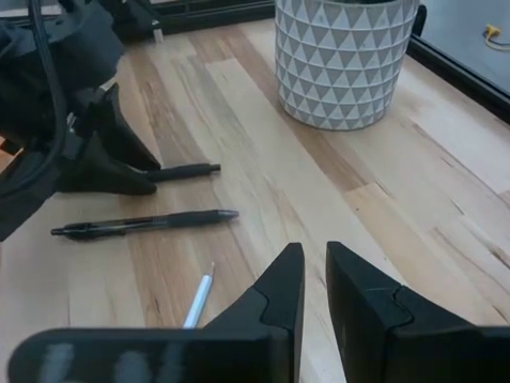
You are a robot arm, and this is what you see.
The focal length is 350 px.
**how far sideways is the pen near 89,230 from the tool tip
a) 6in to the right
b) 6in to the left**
b) 6in to the left

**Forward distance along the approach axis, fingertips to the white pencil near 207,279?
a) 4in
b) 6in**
a) 4in

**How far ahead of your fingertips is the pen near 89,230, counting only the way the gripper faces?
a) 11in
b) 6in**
b) 6in

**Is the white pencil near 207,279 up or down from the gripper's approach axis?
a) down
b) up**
a) down

